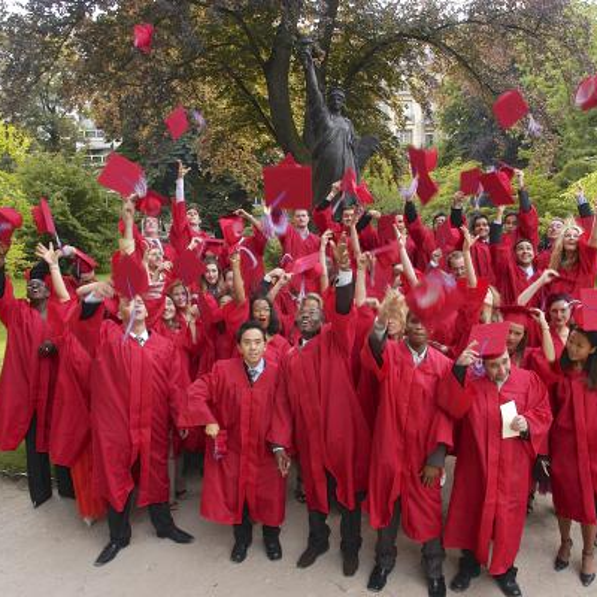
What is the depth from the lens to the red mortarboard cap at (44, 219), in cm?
555.5
